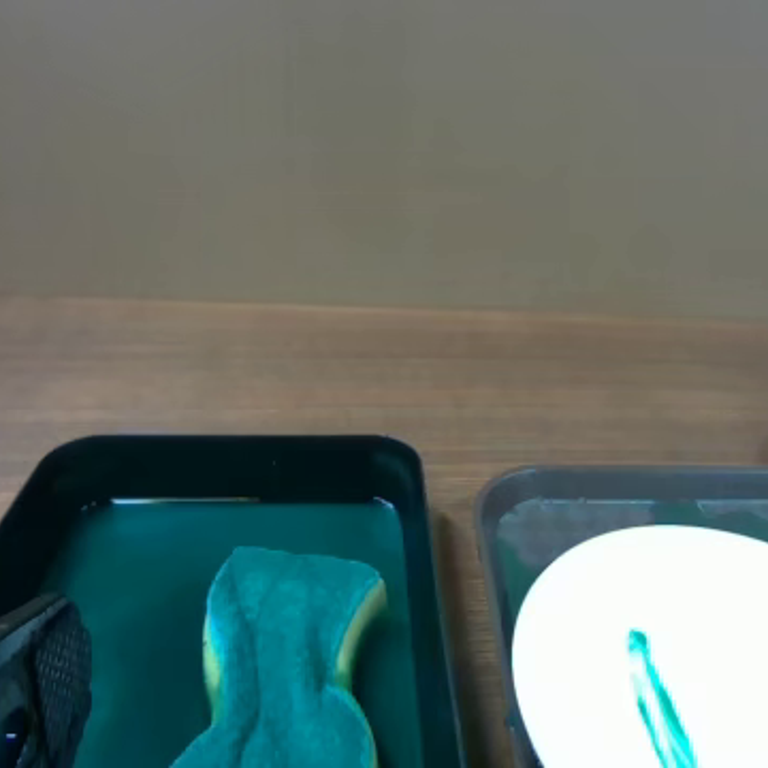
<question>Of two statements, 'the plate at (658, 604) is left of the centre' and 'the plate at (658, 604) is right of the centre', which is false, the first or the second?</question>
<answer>the first</answer>
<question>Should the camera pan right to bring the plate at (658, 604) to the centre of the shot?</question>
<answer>yes</answer>
